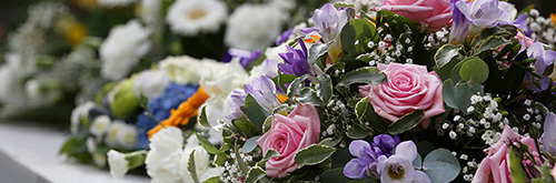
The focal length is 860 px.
What distance is the orange flower @ <182, 112> from the camera at? Tell me briefly.
=> Somewhere near 96.2 cm.
So how far is the pink rose @ <406, 92> from the lilac flower @ <257, 92>? Tell me briefly.
=> Just about 13.1 cm.
How far is the pink rose @ <406, 92> from where the picture was taken? Tell me briefly.
=> 65.1 cm.
